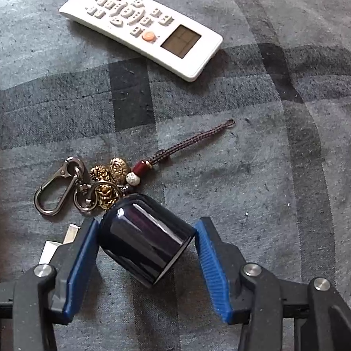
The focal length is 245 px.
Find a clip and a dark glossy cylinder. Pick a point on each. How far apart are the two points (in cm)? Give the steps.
Clip: at (89, 185), depth ≈ 15.3 cm
Dark glossy cylinder: at (147, 238), depth ≈ 10.7 cm
Difference in the image plane ≈ 4.2 cm
Depth difference = 15.3 - 10.7 = 4.6 cm
Distance = √(difference in the image plane² + depth difference²) = √(4.2² + 4.6²) = 6.2 cm
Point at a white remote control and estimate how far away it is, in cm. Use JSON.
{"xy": [141, 28], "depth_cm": 15.9}
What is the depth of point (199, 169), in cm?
14.8
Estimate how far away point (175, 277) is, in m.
0.137
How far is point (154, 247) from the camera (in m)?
0.105
